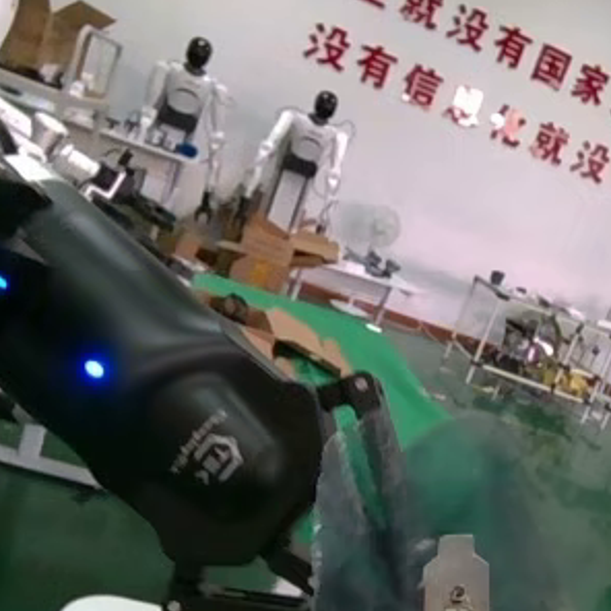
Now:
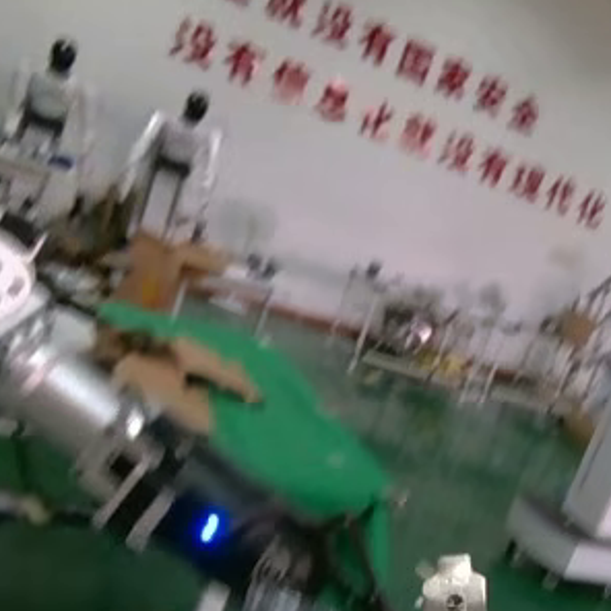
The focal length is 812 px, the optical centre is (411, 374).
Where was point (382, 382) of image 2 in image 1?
[501, 394]
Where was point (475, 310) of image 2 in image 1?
[604, 323]
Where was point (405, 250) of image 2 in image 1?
[531, 263]
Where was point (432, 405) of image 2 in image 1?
[552, 422]
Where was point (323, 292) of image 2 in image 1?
[443, 299]
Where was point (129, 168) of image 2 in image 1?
[256, 164]
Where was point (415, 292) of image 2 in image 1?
[541, 301]
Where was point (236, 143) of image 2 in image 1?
[363, 144]
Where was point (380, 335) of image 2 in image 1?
[502, 345]
